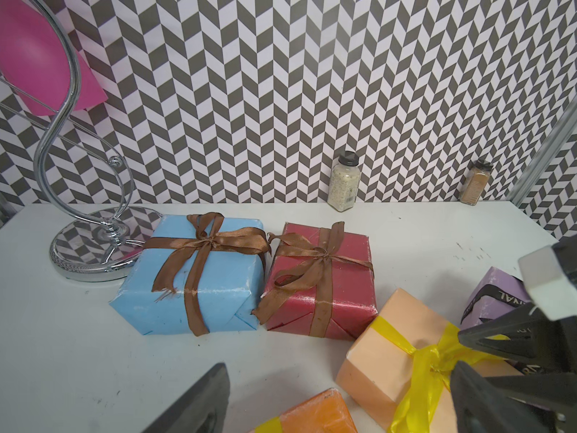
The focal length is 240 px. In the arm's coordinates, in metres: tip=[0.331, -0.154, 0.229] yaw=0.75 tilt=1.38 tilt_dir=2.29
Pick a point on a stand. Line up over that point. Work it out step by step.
Stand: pixel (84, 258)
Where the gripper would land: below the image
Offset right in the image ~ -0.314 m
Offset up in the image ~ 0.203 m
Image right, in the arm's axes = (cos(yaw), sin(yaw)) = (cos(0.75), sin(0.75)) = (0.732, 0.682)
Image up, in the arm's axes = (-sin(yaw), cos(yaw)) = (-0.682, 0.732)
Move = offset right * image right + offset up * image up = -0.314 * (0.732, 0.682) + 0.203 * (-0.682, 0.732) = (-0.368, -0.066) m
Goal = tip + move = (0.331, -0.154) + (-0.368, -0.066) = (-0.037, -0.220) m
Distance to move = sqrt((-0.368)**2 + (-0.066)**2) = 0.374 m
Lined up before the move (within 0.02 m)? 0.374 >= 0.02, so no
